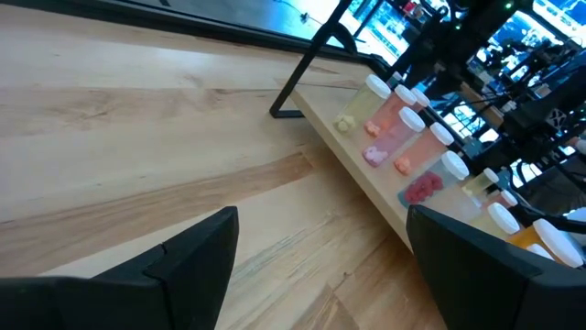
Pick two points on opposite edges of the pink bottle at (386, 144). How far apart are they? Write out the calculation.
Real span ≈ 6.4 cm
Edges: (368, 163), (416, 115)
Apparent span = √((416 − 368)² + (163 − 115)²) = 68 px
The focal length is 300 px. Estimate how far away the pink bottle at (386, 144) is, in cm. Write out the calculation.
Depth = focal length × real span / apparent span = 300 × 6.4 / 68 = 28.2 cm
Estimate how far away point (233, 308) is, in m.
0.180
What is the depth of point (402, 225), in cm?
26.6
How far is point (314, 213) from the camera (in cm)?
27.4
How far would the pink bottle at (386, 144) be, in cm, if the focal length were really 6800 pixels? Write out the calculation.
Depth = focal length × real span / apparent span = 6800 × 6.4 / 68 = 640.0 cm
